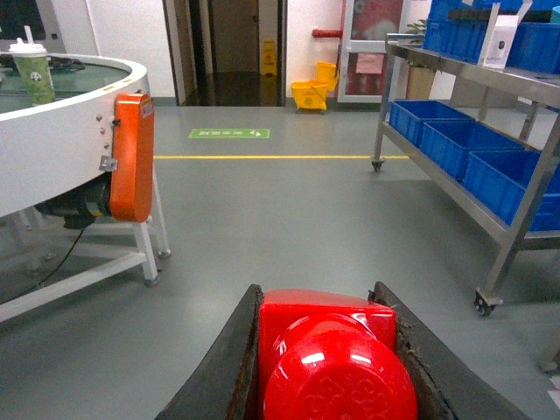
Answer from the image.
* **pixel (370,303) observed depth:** 8.6 centimeters
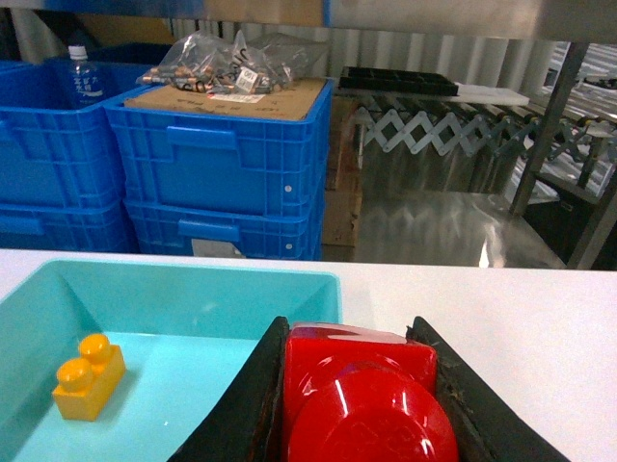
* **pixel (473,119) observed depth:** 146.3 centimeters
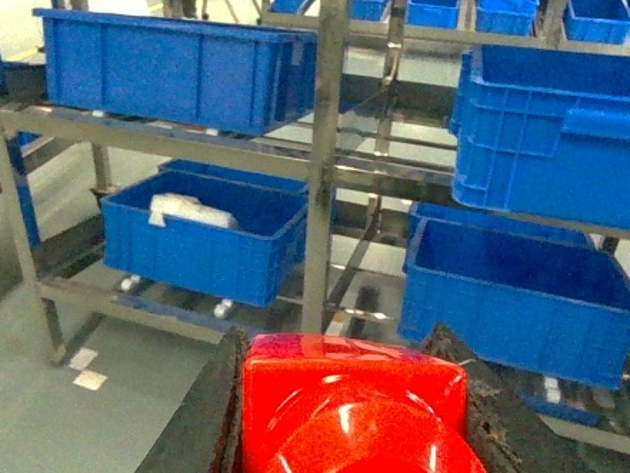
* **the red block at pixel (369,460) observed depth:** 6.8 centimeters
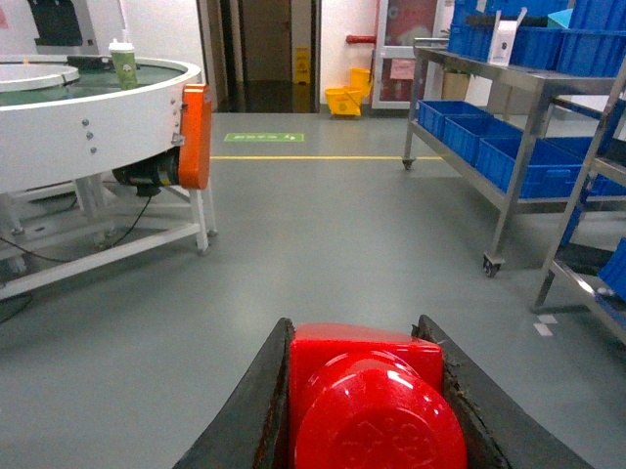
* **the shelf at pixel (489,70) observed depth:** 185.1 centimeters
